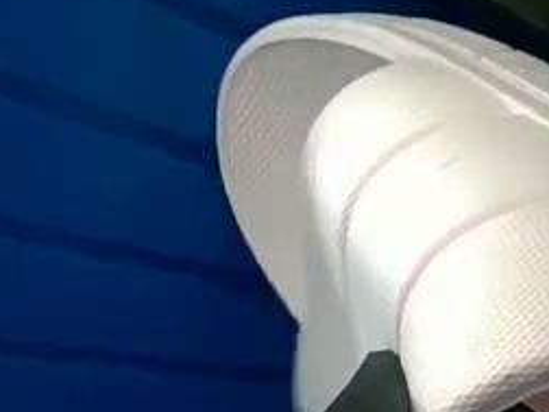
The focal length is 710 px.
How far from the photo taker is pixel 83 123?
0.161 metres

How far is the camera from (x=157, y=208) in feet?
0.579

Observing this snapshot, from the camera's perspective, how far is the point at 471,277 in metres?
0.092

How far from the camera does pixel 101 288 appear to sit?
0.582 feet

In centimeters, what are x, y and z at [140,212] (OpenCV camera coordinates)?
(-3.2, 0.2, 17.5)

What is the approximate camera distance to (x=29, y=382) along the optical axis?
178mm

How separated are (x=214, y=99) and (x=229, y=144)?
0.038ft

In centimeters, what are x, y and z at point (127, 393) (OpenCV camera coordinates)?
(-3.9, 5.1, 19.2)

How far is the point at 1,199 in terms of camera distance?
0.521 feet

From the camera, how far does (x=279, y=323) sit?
8.24 inches

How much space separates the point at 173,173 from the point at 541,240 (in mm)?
103

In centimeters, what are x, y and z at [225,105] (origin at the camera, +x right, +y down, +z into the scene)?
(-1.1, -2.3, 16.6)

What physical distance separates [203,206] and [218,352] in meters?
0.046

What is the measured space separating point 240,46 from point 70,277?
0.068 metres

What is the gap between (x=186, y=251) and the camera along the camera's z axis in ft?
0.606

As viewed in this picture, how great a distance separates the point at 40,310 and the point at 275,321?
6.7cm

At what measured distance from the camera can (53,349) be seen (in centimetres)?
17.8
